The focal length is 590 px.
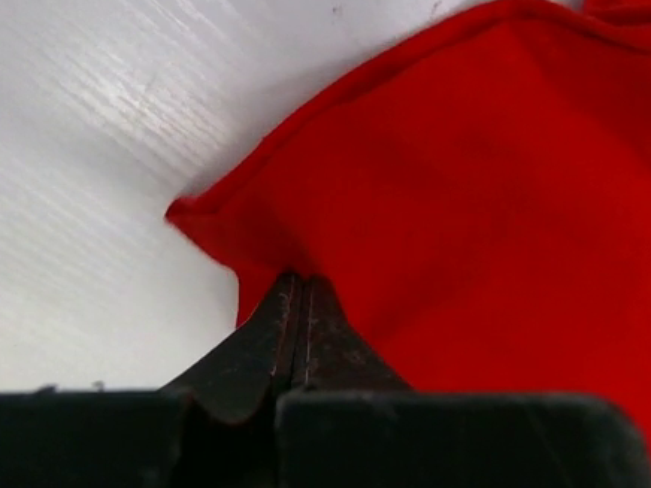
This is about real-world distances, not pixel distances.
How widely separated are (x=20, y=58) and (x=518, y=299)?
0.14m

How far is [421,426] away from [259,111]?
0.12 m

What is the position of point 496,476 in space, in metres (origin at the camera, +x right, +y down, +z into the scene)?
(0.009, 0.012, 0.032)

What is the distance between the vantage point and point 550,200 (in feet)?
0.49

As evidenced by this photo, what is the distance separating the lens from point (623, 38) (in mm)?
127

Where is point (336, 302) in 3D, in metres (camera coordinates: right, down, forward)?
(0.002, 0.012, 0.120)

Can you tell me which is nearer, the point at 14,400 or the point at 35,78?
the point at 14,400

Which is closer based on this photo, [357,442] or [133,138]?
[357,442]

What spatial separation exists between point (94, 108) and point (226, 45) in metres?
0.04

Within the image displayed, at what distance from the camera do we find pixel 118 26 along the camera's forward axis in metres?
0.13

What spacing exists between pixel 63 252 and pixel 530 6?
134 millimetres

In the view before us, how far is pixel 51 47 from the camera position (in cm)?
13.4

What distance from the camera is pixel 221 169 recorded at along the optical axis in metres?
0.15

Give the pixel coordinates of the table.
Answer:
(102, 96)

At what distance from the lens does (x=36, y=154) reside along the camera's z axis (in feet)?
0.48

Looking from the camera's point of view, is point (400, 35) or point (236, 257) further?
point (236, 257)

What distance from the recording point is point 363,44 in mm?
135

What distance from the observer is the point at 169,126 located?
143 millimetres
